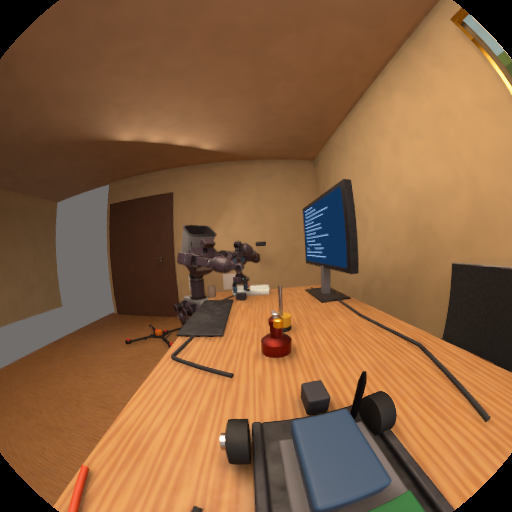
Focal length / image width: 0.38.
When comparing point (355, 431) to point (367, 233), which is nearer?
point (355, 431)

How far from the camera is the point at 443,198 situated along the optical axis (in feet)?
2.647

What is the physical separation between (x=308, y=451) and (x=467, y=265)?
115.6 centimetres

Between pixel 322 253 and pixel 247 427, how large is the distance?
4.123 ft

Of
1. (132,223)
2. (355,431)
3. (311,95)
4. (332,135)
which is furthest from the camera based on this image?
(132,223)

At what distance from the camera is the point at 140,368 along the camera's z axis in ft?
4.871

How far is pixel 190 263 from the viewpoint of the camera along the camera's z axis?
1451mm

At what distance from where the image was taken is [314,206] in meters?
1.432

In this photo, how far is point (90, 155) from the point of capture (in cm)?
187.5

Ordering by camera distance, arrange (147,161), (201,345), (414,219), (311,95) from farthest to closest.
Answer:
1. (147,161)
2. (311,95)
3. (414,219)
4. (201,345)

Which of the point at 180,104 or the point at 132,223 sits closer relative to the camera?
the point at 180,104

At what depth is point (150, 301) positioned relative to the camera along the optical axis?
3115 millimetres

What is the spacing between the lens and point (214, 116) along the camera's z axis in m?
1.813

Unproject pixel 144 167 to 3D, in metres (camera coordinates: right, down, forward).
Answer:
(-1.964, -1.559, 2.796)

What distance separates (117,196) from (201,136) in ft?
7.255

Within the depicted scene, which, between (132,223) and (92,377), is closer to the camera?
(92,377)

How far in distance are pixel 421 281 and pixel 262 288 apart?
1356 mm

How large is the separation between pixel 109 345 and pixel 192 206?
2516mm

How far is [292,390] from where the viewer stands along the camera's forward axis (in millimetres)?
419

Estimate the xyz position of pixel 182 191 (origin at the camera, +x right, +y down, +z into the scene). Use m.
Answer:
(-1.281, -1.124, 3.103)

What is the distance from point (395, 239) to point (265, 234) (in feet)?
6.869

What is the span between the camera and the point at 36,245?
7.803 ft

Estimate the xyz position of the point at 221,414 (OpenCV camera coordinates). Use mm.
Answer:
(-79, 364, 339)
